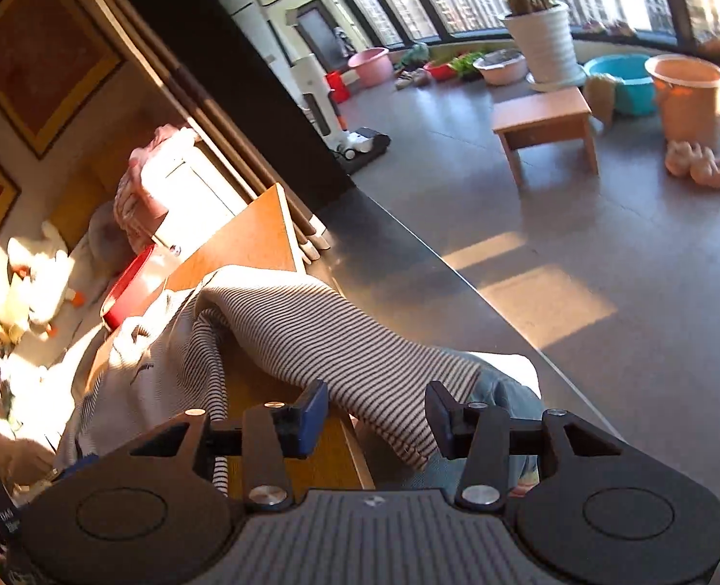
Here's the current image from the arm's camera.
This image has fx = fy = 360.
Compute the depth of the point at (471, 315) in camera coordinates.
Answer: 0.87m
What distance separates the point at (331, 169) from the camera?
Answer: 1.56m
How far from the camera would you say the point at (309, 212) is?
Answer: 1.46m
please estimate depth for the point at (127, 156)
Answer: 1.39m
